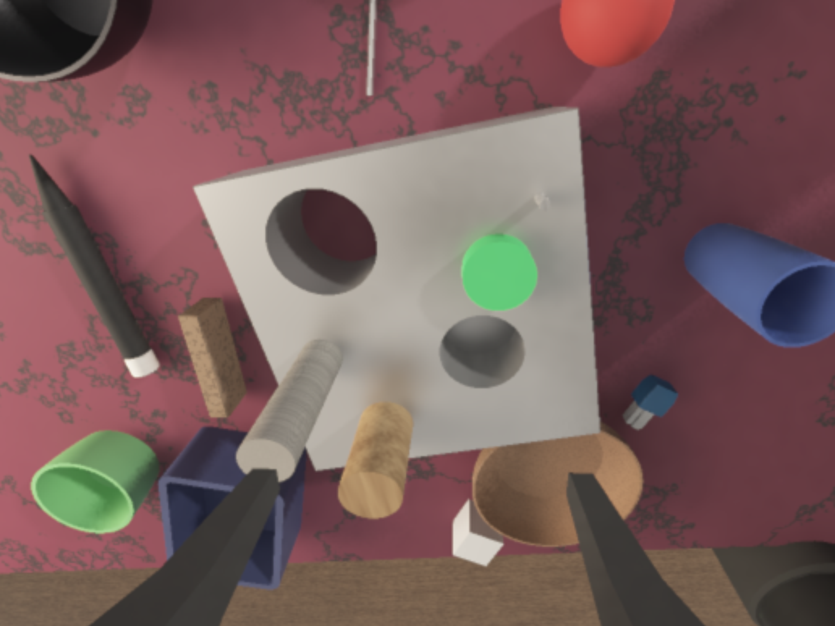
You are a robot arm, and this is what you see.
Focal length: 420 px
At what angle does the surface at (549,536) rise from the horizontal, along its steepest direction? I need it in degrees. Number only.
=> 80
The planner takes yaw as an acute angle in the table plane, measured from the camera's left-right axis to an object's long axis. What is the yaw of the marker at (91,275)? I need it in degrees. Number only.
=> 79
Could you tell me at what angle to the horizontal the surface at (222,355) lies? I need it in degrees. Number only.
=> 90
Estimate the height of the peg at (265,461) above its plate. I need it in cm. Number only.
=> 6.6
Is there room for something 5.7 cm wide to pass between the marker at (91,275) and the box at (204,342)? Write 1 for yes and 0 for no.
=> 0
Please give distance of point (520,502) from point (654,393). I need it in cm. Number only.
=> 12.4
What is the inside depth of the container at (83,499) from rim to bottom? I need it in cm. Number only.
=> 2.9
